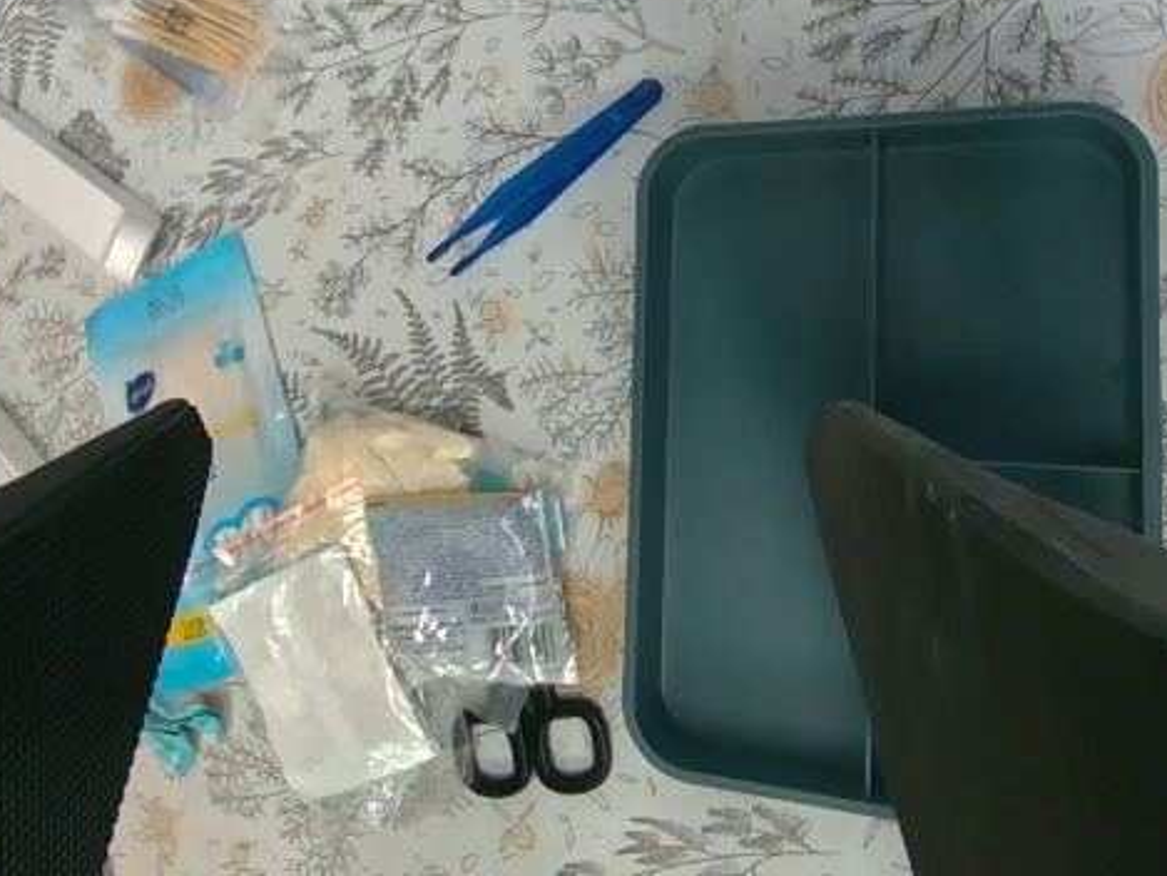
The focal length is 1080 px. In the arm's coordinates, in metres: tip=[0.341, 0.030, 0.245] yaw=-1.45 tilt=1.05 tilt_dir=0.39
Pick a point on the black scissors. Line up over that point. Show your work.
Black scissors: at (551, 708)
Spot straight below the gripper: (811, 419)
Gap right in the image ≈ -0.096 m
Gap up in the image ≈ -0.104 m
Image right, in the arm's axes = (cos(yaw), sin(yaw)) = (cos(-1.45), sin(-1.45)) = (0.121, -0.993)
Image up, in the arm's axes = (-sin(yaw), cos(yaw)) = (0.993, 0.121)
Move = gap right · image right + gap up · image up = -0.096 · (0.121, -0.993) + (-0.104) · (0.993, 0.121) = (-0.115, 0.083) m
Goal = tip + move = (0.341, 0.030) + (-0.115, 0.083) = (0.226, 0.113) m
Length of the move = √((-0.115)² + 0.083²) = 0.142 m
Lined up already (within 0.02 m)? 0.142 ≥ 0.02, so no
